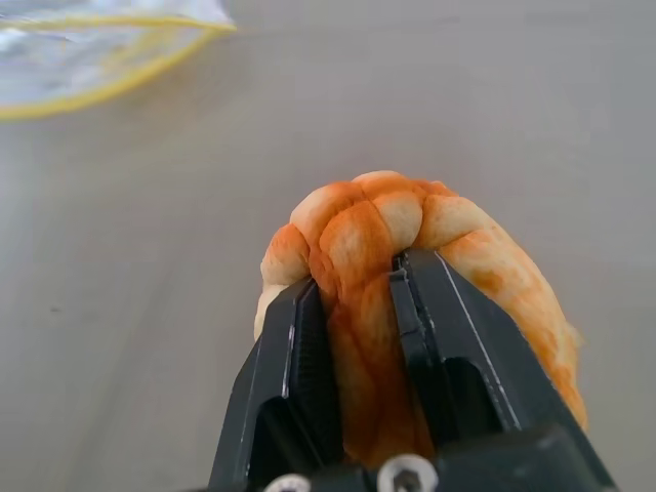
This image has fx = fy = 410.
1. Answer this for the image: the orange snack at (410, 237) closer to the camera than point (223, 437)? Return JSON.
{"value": false}
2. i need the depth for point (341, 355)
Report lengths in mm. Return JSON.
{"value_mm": 78}
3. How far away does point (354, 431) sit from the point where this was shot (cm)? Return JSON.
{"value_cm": 7.4}
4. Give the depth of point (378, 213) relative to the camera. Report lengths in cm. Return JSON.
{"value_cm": 8.9}
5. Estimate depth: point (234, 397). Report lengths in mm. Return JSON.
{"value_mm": 65}
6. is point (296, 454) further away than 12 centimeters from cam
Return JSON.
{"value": false}
